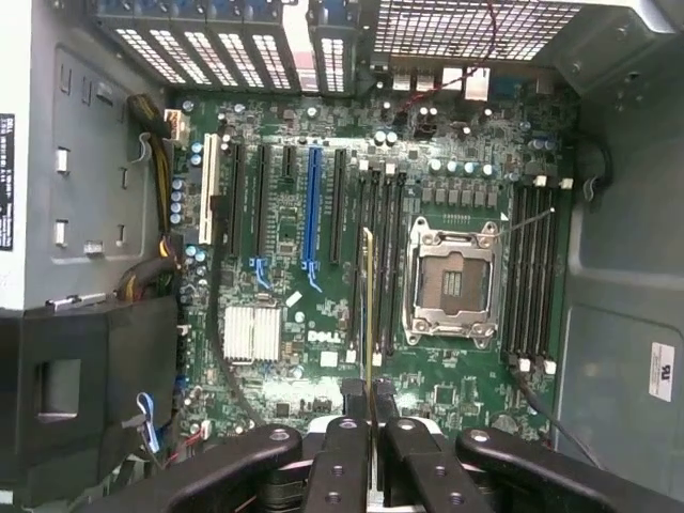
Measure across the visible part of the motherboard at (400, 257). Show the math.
Real size ≈ 31.0 cm
Opposite edges: (184, 255), (565, 259)
Apparent size = √((565 − 184)² + (259 − 255)²) = 381 px
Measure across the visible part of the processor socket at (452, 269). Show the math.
Real size ≈ 8.4 cm
Opposite edges: (449, 335), (454, 232)
Apparent size = √((454 − 449)² + (335 − 232)²) = 103 px
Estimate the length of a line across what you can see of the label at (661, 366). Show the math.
Real size ≈ 3.1 cm
Opposite edges: (659, 398), (664, 344)
Apparent size = √((664 − 659)² + (398 − 344)²) = 54 px
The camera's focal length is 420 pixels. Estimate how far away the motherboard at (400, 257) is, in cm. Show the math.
Depth = focal length × real size ÷ apparent size = 420 × 31.0 ÷ 381 = 34.2 cm
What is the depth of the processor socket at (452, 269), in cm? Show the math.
Depth = focal length × real size ÷ apparent size = 420 × 8.4 ÷ 103 = 34.3 cm
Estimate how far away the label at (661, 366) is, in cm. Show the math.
Depth = focal length × real size ÷ apparent size = 420 × 3.1 ÷ 54 = 24.1 cm
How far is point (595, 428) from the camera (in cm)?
29.6
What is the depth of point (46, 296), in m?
0.22
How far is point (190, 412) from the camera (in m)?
0.35
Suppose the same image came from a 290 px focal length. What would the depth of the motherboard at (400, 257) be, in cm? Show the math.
Depth = focal length × real size ÷ apparent size = 290 × 31.0 ÷ 381 = 23.6 cm
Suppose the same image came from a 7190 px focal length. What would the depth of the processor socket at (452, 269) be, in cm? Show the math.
Depth = focal length × real size ÷ apparent size = 7190 × 8.4 ÷ 103 = 586.4 cm
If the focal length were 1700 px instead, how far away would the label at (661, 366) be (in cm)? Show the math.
Depth = focal length × real size ÷ apparent size = 1700 × 3.1 ÷ 54 = 97.6 cm
